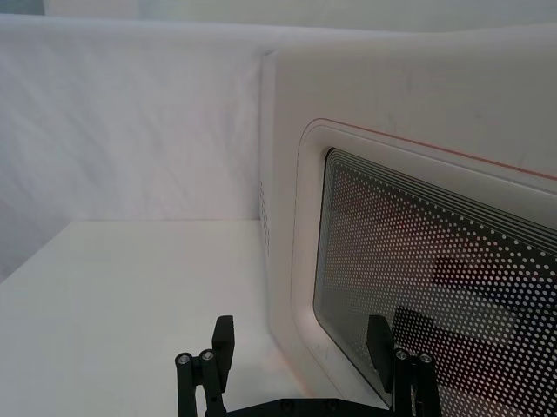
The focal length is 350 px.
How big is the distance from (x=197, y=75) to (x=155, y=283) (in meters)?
0.29

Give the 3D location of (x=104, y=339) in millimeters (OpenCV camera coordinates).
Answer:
(-158, 117, 306)

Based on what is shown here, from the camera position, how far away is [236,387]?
10.15 inches

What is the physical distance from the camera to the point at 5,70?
1.480ft

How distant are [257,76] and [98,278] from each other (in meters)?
0.33

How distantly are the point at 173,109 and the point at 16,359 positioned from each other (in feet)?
1.14

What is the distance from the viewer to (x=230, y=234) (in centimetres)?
51.9

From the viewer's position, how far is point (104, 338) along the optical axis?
306 mm

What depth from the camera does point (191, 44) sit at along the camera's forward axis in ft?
1.52

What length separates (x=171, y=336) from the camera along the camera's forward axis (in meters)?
0.31

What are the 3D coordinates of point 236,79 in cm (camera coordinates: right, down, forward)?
(-6.4, -18.3, 48.6)

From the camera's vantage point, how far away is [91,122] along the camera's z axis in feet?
1.60

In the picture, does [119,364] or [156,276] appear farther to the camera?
[156,276]

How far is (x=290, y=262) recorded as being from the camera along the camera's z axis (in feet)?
0.82

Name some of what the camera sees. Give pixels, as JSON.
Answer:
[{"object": "dotted window", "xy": [435, 287]}]

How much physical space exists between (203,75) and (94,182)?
232 mm

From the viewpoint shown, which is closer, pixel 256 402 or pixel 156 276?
pixel 256 402

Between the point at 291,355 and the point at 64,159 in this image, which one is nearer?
the point at 291,355
